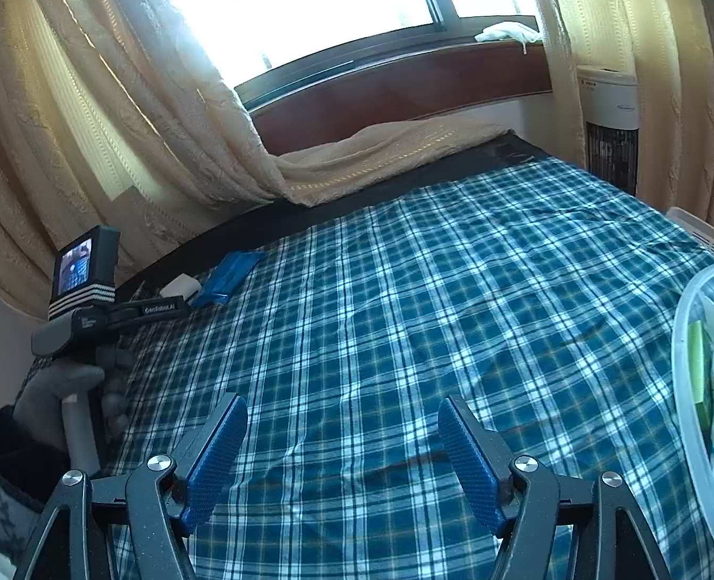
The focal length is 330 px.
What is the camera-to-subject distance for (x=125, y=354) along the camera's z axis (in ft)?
0.778

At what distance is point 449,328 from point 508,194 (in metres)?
0.200

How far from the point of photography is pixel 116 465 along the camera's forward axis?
210 millimetres

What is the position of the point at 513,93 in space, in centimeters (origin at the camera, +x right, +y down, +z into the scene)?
(29.3, -36.8, 47.4)

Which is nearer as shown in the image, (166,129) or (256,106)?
(166,129)

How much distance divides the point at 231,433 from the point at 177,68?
0.427 meters

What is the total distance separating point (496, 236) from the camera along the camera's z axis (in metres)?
0.276

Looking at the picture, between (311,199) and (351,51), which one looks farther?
(351,51)

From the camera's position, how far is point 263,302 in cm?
32.3

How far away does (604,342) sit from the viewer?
0.162 m

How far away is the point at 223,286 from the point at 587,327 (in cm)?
34.5

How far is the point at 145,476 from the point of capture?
0.195 feet

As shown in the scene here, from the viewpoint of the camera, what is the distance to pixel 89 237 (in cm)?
21.4

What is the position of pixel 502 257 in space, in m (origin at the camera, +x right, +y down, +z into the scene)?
(0.122, -0.029, 0.252)

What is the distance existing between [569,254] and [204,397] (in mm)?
331

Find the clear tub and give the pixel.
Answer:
[695,427]

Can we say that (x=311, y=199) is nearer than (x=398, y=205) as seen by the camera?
No

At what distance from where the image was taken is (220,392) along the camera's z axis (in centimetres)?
24.6
